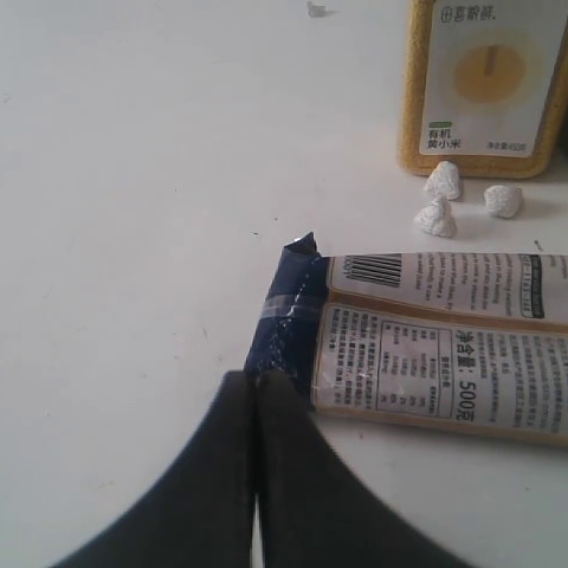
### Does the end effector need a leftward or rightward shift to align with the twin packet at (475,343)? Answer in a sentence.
I'd say right.

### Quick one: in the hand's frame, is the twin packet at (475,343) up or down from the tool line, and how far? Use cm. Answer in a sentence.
Shift 3.3 cm down.

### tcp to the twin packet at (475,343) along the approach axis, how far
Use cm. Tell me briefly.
9.0 cm more.

